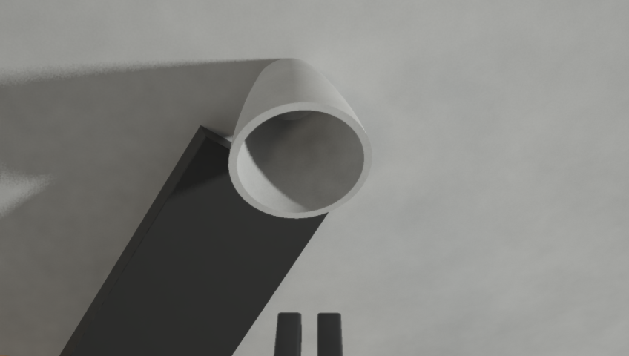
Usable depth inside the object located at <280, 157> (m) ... 0.061
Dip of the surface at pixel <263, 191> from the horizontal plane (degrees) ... 85
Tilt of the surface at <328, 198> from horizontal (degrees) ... 86
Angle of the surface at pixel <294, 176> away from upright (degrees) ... 9
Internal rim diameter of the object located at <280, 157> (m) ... 0.052
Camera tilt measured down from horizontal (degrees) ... 51
